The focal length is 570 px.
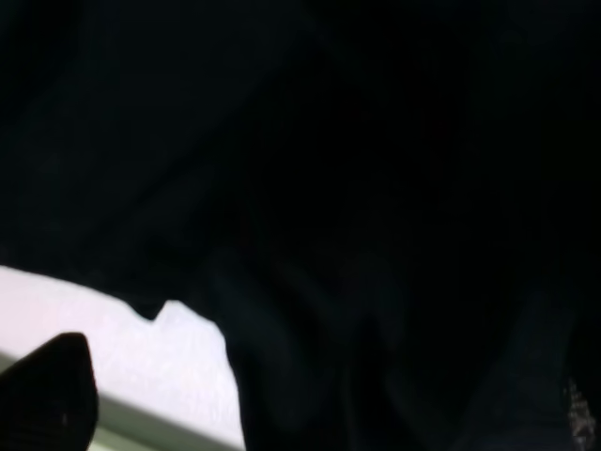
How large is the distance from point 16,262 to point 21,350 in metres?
0.039

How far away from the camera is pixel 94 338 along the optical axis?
0.224 m

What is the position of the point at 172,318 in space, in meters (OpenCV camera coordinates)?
(-0.047, 0.035, 0.210)

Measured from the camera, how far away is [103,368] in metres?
0.226

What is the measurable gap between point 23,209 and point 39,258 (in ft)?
0.065

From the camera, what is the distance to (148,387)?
0.222 metres

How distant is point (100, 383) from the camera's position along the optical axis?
22.9 centimetres

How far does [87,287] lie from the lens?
0.713ft

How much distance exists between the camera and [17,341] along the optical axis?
0.776ft

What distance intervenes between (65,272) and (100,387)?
49mm

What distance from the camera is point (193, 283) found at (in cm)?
19.6

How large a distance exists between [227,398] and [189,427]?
0.023m

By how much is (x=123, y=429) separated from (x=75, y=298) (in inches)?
2.20

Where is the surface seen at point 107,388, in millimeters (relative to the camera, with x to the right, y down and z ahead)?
(-76, 66, 228)

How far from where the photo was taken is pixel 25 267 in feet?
0.739

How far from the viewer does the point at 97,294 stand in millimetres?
218

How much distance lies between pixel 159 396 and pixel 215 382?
0.087 feet

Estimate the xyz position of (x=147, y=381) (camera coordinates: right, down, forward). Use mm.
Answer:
(-58, 61, 221)
